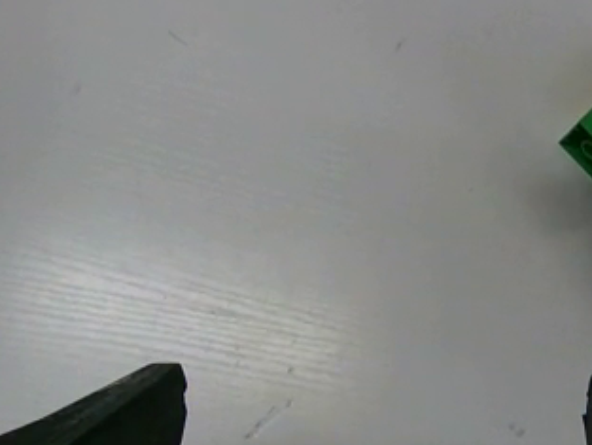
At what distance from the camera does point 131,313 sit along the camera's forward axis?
37.3 centimetres

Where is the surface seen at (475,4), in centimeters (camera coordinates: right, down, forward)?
(9.9, -11.9, 41.1)

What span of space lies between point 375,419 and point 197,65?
7.94 inches

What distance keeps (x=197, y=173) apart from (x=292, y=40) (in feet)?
0.284

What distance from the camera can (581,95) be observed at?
39.8cm

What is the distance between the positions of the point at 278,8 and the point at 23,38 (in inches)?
5.06

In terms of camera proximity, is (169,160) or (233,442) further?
(169,160)

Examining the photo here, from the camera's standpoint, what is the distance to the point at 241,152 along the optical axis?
1.285 ft

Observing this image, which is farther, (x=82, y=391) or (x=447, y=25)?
(x=447, y=25)

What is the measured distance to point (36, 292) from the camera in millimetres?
377

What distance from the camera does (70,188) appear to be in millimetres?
388

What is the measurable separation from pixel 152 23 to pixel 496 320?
23.4 cm

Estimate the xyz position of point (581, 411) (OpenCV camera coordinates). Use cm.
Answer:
(14.6, 9.6, 35.7)

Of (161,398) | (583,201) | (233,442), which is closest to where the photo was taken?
(161,398)

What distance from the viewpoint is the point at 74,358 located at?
0.369 meters

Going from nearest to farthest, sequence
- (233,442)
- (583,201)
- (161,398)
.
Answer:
(161,398) < (233,442) < (583,201)

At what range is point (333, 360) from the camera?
0.366 meters

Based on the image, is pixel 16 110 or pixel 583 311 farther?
pixel 16 110

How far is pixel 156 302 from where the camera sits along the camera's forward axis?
14.74 inches

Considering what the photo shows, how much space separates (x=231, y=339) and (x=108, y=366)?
5.9 cm

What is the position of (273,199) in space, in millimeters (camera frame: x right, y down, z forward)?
(-10, -11, 386)

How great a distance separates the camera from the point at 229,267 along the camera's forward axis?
1.239 feet

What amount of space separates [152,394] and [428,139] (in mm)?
283
